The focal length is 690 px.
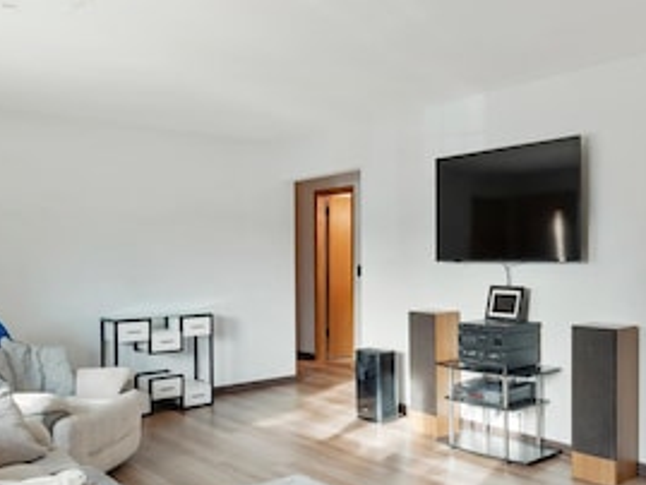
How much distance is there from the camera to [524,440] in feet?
14.3

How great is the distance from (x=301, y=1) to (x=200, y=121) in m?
2.99

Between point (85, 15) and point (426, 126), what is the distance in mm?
2499

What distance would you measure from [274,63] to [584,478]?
2.99m

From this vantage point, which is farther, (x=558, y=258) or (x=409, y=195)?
(x=409, y=195)

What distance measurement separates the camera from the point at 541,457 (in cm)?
402

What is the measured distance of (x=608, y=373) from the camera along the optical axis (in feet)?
11.6

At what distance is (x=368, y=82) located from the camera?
4.55m

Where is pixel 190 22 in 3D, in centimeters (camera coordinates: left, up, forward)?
(58, 105, 356)

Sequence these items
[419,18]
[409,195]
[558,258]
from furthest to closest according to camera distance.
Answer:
[409,195] → [558,258] → [419,18]

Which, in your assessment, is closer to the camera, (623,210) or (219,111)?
(623,210)

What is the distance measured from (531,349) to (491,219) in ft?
2.96

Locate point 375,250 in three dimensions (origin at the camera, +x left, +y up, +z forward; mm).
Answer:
(-474, -72, 5713)

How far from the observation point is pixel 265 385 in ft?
22.5

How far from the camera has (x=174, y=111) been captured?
566cm

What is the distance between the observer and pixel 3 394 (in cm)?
318

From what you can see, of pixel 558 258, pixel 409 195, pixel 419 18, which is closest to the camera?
pixel 419 18

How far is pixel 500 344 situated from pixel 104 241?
3.53 meters

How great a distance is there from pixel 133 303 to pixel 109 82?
2.14 m

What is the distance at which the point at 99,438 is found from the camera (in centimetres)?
420

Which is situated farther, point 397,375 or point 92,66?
point 397,375

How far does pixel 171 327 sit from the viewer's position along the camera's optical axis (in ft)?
20.6

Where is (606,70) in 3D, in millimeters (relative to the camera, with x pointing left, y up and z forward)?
(-1701, 1037, 3870)
